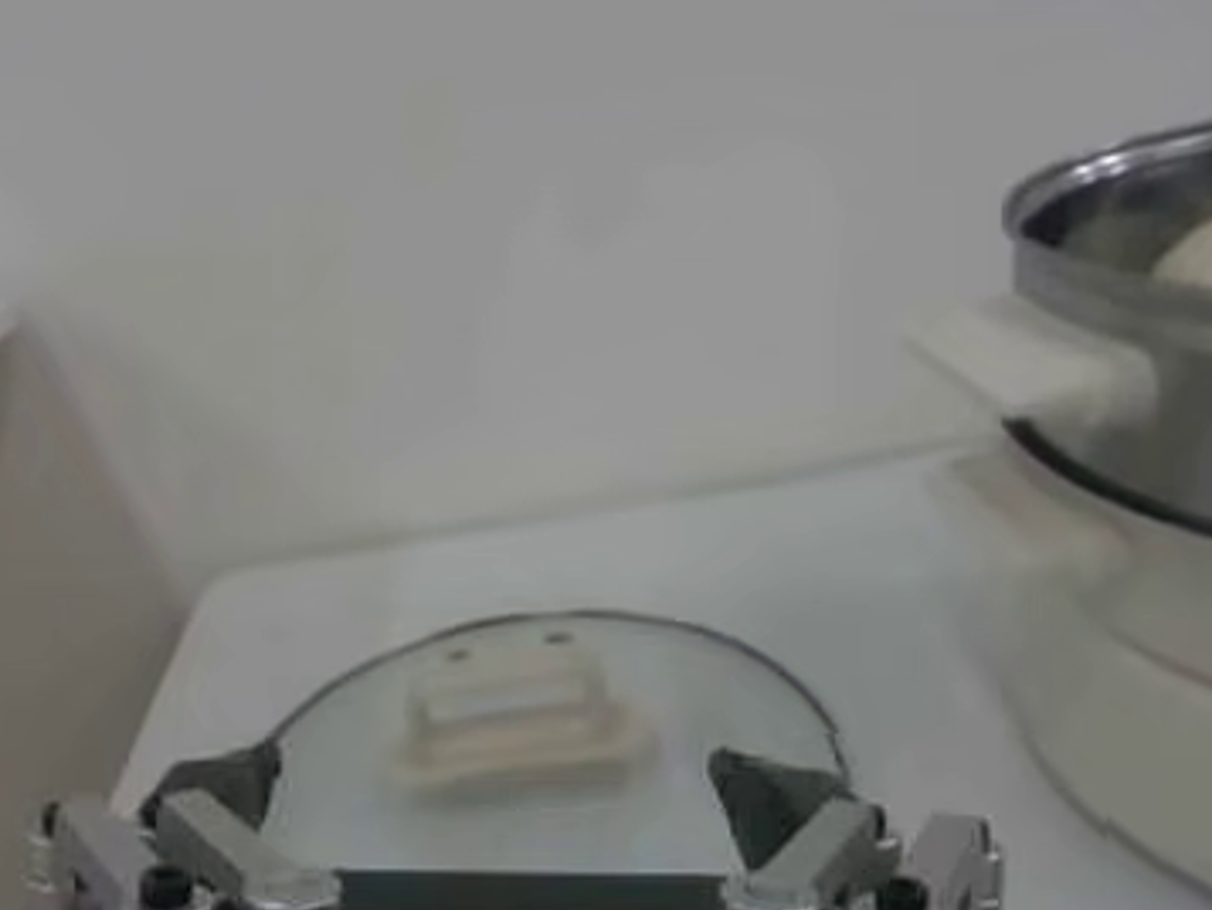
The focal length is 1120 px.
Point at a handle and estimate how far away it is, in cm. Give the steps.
Location: (1040, 368)
Edges: (940, 326), (1142, 415)
Apparent size = √((1142 - 940)² + (415 - 326)²) = 221 px
True size ≈ 7.2 cm
Depth = focal length · true size / apparent size = 1120 · 7.2 / 221 = 36.5 cm
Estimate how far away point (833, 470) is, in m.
0.718
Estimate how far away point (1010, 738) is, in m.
0.474
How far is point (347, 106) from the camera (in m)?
0.641
